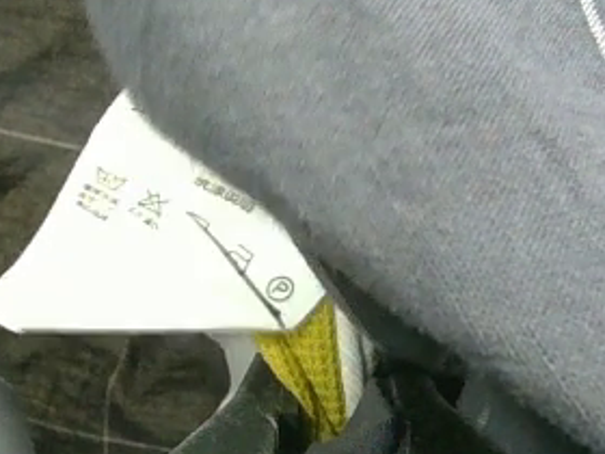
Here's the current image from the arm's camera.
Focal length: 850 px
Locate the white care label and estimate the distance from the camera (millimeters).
(156, 245), 121 mm
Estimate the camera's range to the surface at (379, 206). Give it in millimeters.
I'd estimate 86 mm.
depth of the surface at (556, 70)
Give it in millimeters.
92 mm.
